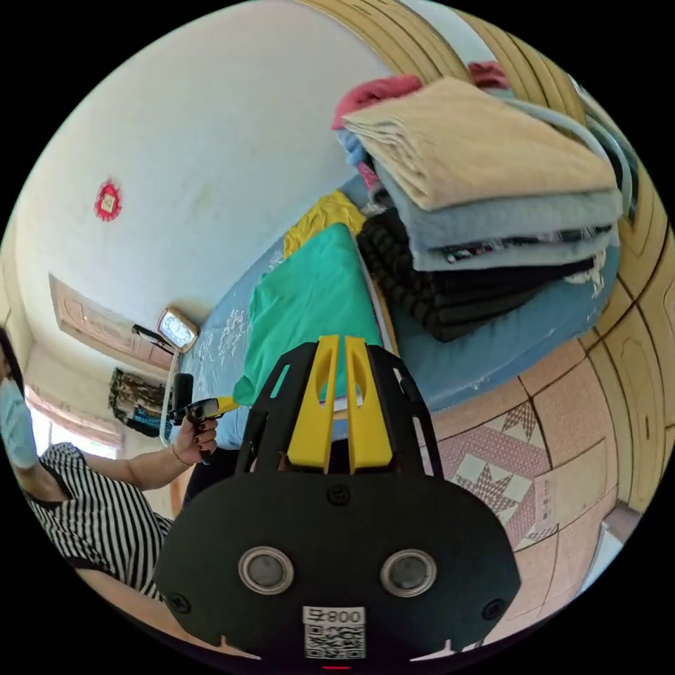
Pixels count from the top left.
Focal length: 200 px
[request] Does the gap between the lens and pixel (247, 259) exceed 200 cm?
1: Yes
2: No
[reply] 2
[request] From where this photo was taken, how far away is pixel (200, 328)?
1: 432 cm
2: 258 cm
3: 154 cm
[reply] 3
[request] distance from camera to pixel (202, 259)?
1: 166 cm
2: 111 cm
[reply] 2
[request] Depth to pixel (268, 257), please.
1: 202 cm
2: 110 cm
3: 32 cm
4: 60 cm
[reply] 2
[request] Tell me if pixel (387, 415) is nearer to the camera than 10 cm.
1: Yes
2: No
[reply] 1
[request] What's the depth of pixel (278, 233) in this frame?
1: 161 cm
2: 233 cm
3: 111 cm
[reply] 3
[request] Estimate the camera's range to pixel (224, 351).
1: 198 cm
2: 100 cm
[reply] 2
